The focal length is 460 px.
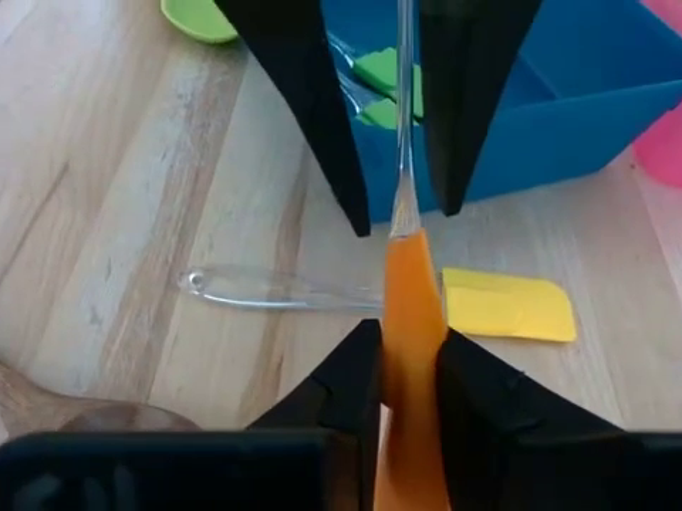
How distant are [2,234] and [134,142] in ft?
0.242

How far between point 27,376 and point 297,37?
159mm

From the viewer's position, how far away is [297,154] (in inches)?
9.73

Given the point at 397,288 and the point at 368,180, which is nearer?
the point at 397,288

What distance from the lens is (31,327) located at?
7.22 inches

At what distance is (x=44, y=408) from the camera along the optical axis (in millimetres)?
158

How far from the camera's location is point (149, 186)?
22.7 centimetres

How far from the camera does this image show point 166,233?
21.3cm

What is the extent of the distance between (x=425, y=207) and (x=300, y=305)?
78 millimetres

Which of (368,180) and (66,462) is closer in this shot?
(66,462)

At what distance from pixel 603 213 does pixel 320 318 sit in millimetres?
165

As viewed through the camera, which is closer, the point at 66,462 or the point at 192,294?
the point at 66,462

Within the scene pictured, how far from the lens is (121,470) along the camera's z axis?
37mm

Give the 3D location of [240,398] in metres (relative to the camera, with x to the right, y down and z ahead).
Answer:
(-0.038, 0.054, 0.175)

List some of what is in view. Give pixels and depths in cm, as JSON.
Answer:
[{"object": "yellow spatula", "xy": [500, 307], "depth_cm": 20.0}]

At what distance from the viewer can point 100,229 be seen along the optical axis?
0.211m

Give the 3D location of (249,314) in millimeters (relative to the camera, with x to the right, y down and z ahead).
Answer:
(-38, 25, 194)

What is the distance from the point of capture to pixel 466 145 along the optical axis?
117 mm
